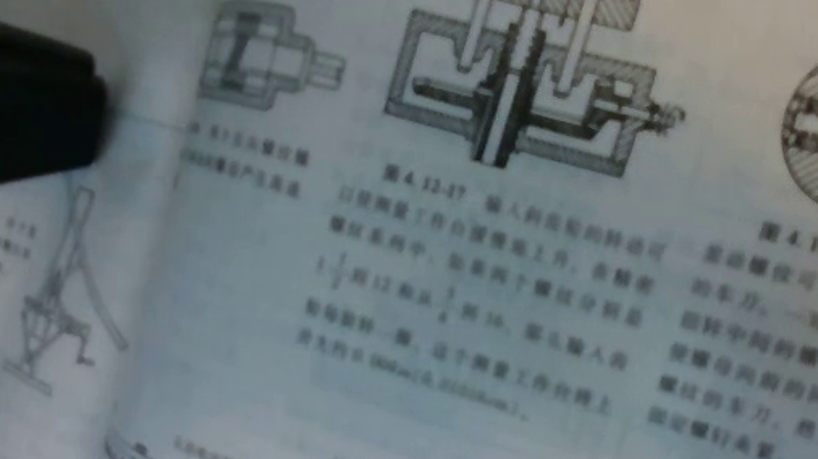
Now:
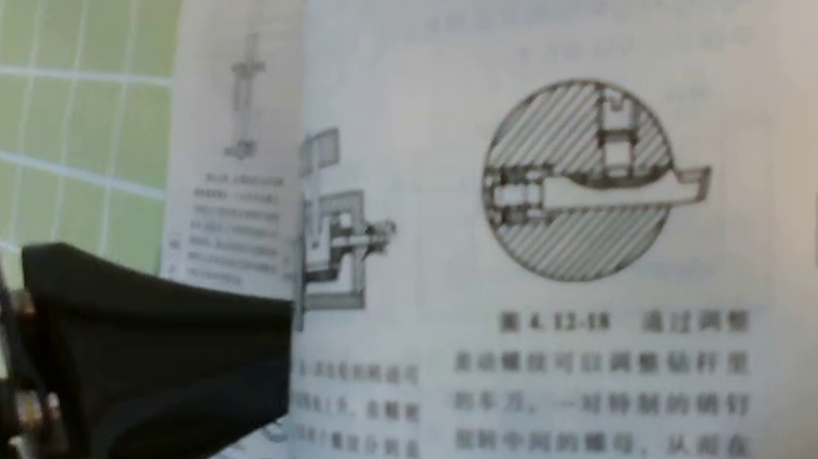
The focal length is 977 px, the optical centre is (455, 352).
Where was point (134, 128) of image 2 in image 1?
out of view
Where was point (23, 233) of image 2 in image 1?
out of view
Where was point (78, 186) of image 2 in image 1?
out of view
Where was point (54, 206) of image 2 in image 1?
out of view
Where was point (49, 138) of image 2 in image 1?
out of view
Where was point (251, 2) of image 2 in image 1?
out of view
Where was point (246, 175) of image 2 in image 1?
out of view
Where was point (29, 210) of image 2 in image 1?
out of view
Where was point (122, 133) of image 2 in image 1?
out of view
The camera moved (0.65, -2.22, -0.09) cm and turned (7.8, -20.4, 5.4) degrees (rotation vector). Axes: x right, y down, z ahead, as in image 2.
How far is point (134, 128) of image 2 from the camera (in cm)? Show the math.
Same point in image 1: out of view, so can't triangulate
Estimated depth: about 35.6 cm
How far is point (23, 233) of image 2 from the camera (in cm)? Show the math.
Same point in image 1: out of view, so can't triangulate
Estimated depth: about 42.9 cm
